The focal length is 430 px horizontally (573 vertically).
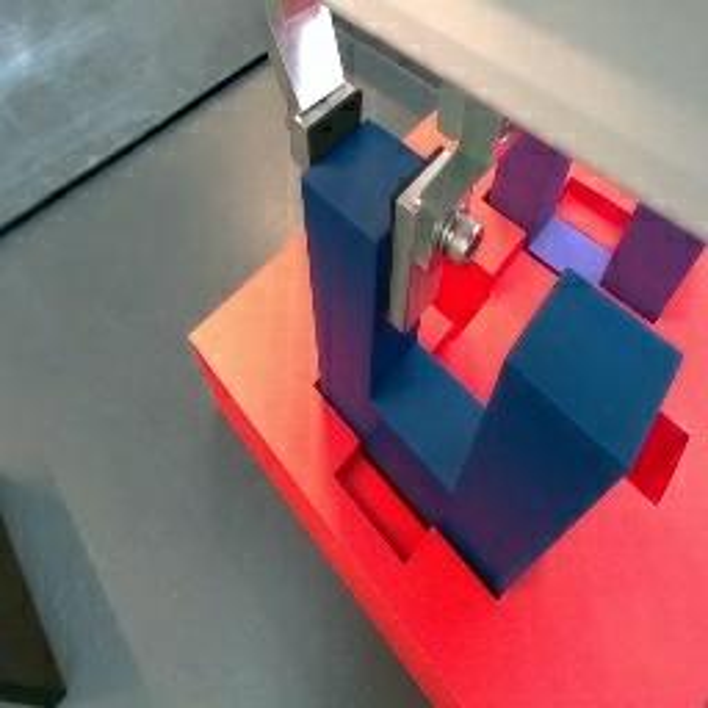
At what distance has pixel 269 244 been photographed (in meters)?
0.32

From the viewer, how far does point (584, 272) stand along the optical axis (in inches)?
9.56

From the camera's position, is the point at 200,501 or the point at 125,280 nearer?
the point at 200,501

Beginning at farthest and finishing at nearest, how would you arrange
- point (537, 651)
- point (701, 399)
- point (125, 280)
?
point (125, 280)
point (701, 399)
point (537, 651)

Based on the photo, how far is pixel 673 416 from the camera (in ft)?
0.63

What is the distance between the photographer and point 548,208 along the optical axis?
0.807 ft

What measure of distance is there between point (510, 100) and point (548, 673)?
0.481 feet

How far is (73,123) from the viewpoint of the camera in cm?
35.6

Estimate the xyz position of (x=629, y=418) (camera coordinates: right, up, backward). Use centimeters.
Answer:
(6.3, -1.1, -9.6)

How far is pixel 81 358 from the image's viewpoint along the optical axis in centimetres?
28.4

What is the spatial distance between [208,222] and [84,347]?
0.364ft

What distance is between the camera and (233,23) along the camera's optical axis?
0.42 meters

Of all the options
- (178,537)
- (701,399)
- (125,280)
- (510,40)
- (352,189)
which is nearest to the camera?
(510,40)

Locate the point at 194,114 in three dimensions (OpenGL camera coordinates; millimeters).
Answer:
(-140, 166, -398)

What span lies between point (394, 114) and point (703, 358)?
0.902 feet

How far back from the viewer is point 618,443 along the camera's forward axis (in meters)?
0.09

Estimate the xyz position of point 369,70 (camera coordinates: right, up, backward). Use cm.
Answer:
(2.2, 20.7, -41.8)

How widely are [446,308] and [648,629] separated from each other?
15.7 cm

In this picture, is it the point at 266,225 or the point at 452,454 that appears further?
the point at 266,225

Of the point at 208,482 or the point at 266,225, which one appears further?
the point at 266,225

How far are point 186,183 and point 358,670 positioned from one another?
30.0 centimetres

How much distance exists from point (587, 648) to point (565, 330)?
0.329ft

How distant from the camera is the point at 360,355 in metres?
0.16
